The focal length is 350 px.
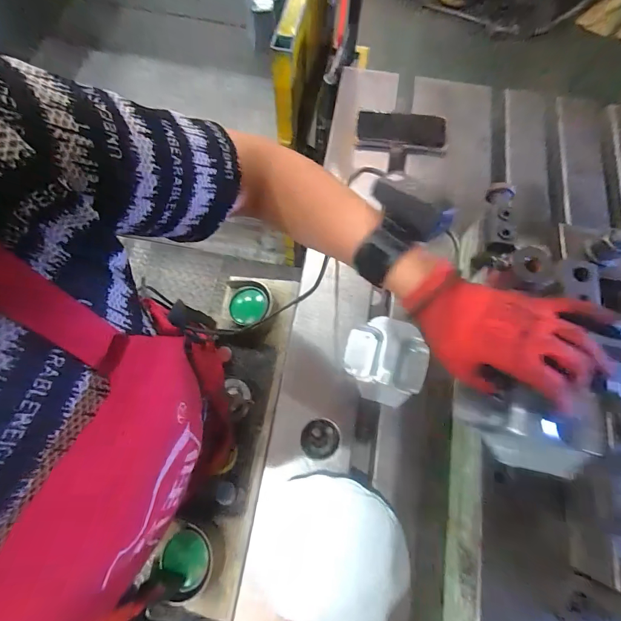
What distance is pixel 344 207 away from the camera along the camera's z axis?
1.055 feet

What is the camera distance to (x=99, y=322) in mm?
194

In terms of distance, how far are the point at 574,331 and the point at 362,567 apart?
0.342 m

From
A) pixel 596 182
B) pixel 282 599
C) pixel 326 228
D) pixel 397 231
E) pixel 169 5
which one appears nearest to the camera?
pixel 397 231

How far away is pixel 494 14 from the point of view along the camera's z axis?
6.714 feet

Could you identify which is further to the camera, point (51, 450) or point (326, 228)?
point (326, 228)

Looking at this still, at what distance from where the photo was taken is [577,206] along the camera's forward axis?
0.603 meters

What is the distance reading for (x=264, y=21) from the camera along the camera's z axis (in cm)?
107.5

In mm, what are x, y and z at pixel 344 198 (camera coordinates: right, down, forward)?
(31, -103, 320)

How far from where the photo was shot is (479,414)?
310 millimetres

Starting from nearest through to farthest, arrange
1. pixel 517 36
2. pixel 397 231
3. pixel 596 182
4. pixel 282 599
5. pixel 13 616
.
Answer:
1. pixel 13 616
2. pixel 397 231
3. pixel 282 599
4. pixel 596 182
5. pixel 517 36

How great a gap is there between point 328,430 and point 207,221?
352mm

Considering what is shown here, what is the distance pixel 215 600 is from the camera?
46.9cm

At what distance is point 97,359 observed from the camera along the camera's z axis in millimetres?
198

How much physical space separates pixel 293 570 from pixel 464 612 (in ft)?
0.614

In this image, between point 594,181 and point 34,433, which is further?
point 594,181

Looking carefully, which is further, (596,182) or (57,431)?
(596,182)

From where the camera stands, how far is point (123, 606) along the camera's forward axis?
0.408m

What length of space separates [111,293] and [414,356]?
38.5cm

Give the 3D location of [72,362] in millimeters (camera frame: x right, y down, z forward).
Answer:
(-129, 28, 189)

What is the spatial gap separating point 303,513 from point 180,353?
11.56 inches

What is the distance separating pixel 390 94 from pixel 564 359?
0.636m

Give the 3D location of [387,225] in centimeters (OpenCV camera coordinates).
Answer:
(6.6, -7.3, 30.1)
